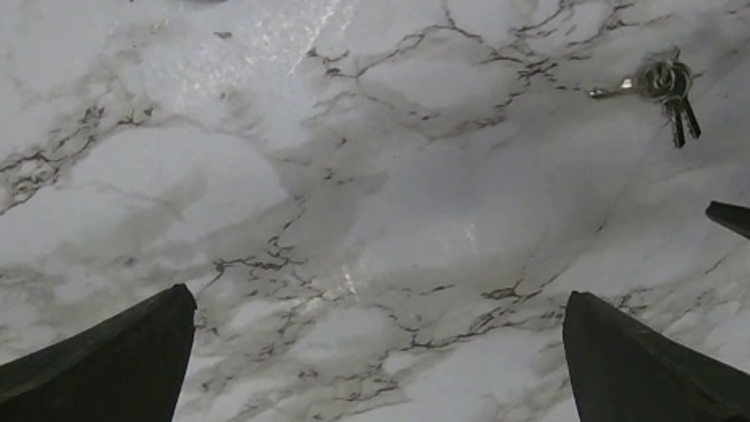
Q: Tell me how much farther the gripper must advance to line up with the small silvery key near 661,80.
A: Around 4.8 in forward.
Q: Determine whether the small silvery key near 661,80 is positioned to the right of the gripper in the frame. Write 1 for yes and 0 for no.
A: 1
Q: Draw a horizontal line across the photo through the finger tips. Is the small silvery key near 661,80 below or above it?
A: In the photo, the small silvery key near 661,80 is above the finger tips.
